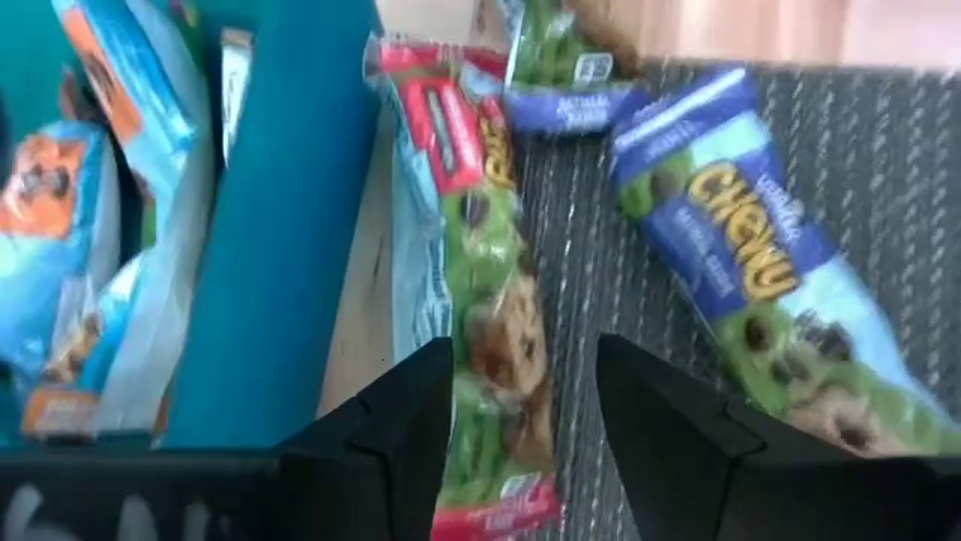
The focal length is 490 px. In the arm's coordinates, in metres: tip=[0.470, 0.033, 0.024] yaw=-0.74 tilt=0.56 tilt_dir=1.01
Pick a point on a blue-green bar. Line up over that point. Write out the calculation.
Blue-green bar: pixel (759, 286)
Spot straight below the gripper: (528, 360)
Offset right in the image ≈ 0.052 m
Offset up in the image ≈ 0.017 m
Image right, in the arm's axes = (cos(yaw), sin(yaw)) = (cos(-0.74), sin(-0.74)) = (0.738, -0.674)
Image up, in the arm's axes = (-sin(yaw), cos(yaw)) = (0.674, 0.738)
Move = offset right · image right + offset up · image up = 0.052 · (0.738, -0.674) + 0.017 · (0.674, 0.738) = (0.050, -0.023) m
Goal = tip + move = (0.470, 0.033) + (0.050, -0.023) = (0.520, 0.010) m
Distance to move = √(0.050² + (-0.023)²) = 0.055 m
Lined up already (within 0.02 m)? 0.055 ≥ 0.02, so no
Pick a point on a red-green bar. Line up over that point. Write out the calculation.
Red-green bar: pixel (488, 286)
Spot straight below the gripper: (528, 360)
Offset right in the image ≈ -0.009 m
Offset up in the image ≈ 0.017 m
Image right, in the arm's axes = (cos(yaw), sin(yaw)) = (cos(-0.74), sin(-0.74)) = (0.738, -0.674)
Image up, in the arm's axes = (-sin(yaw), cos(yaw)) = (0.674, 0.738)
Move = offset right · image right + offset up · image up = -0.009 · (0.738, -0.674) + 0.017 · (0.674, 0.738) = (0.005, 0.019) m
Goal = tip + move = (0.470, 0.033) + (0.005, 0.019) = (0.475, 0.052) m
Distance to move = √(0.005² + 0.019²) = 0.01965 m
Lined up already (within 0.02 m)? 0.01965 < 0.02, so yes
